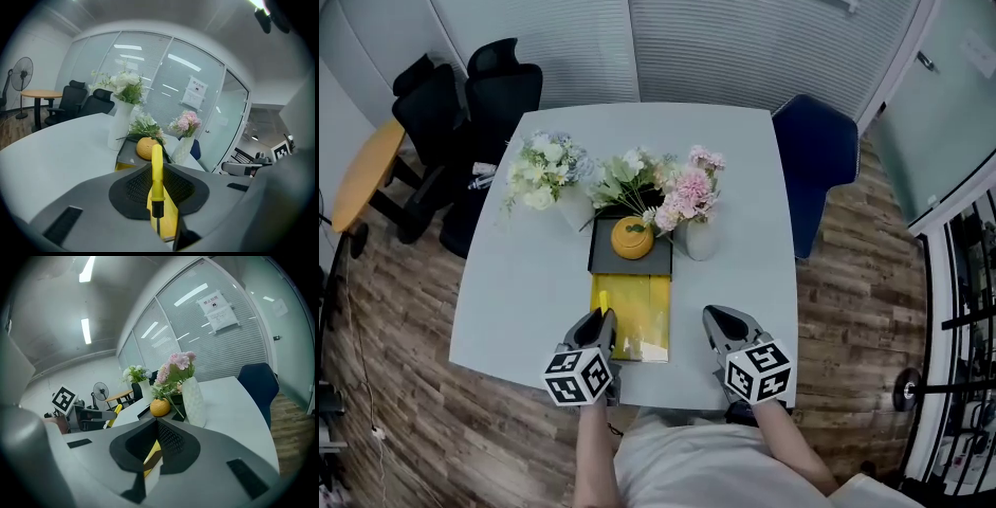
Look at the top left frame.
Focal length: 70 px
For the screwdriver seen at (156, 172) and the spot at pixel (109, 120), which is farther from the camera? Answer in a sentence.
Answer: For the screwdriver seen at (156, 172) versus the spot at pixel (109, 120), the deeper object is the spot at pixel (109, 120).
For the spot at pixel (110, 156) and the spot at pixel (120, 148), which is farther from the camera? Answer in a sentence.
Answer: For the spot at pixel (110, 156) versus the spot at pixel (120, 148), the deeper object is the spot at pixel (120, 148).
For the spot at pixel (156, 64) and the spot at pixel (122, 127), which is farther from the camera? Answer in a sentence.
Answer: For the spot at pixel (156, 64) versus the spot at pixel (122, 127), the deeper object is the spot at pixel (156, 64).
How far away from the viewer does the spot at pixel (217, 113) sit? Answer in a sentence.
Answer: In this image, the depth of the spot at pixel (217, 113) is roughly 154.6 centimetres.
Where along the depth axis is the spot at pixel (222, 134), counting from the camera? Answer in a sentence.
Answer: From the viewpoint of this photo, the spot at pixel (222, 134) is 143.6 centimetres away.
